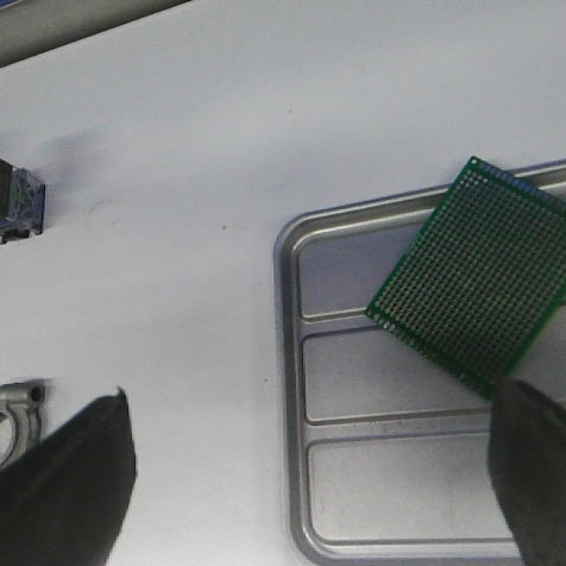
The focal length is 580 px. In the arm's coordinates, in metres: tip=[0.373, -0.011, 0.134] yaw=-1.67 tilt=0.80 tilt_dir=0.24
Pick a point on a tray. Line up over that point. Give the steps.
Tray: pixel (387, 434)
Where the gripper would land: (421, 468)
Gap right in the image ~ -0.012 m
Gap up in the image ~ 0.013 m
Image right, in the arm's axes = (cos(yaw), sin(yaw)) = (cos(-1.67), sin(-1.67)) = (-0.099, -0.995)
Image up, in the arm's axes = (-sin(yaw), cos(yaw)) = (0.995, -0.099)
Move = gap right * image right + gap up * image up = -0.012 * (-0.099, -0.995) + 0.013 * (0.995, -0.099) = (0.014, 0.011) m
Target = tip + move = (0.373, -0.011) + (0.014, 0.011) = (0.387, 0.000) m
Length of the move = sqrt(0.014**2 + 0.011**2) = 0.018 m
Already lined up (within 0.02 m)? 0.018 < 0.02, so yes
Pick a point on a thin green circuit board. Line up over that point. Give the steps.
Thin green circuit board: pixel (495, 261)
Where the gripper would land: (421, 468)
Gap right in the image ~ 0.038 m
Gap up in the image ~ 0.077 m
Image right, in the arm's axes = (cos(yaw), sin(yaw)) = (cos(-1.67), sin(-1.67)) = (-0.099, -0.995)
Image up, in the arm's axes = (-sin(yaw), cos(yaw)) = (0.995, -0.099)
Move = gap right * image right + gap up * image up = 0.038 * (-0.099, -0.995) + 0.077 * (0.995, -0.099) = (0.073, -0.045) m
Target = tip + move = (0.373, -0.011) + (0.073, -0.045) = (0.446, -0.056) m
Length of the move = sqrt(0.073**2 + (-0.045)**2) = 0.086 m
Already lined up (within 0.02 m)? 0.086 >= 0.02, so no
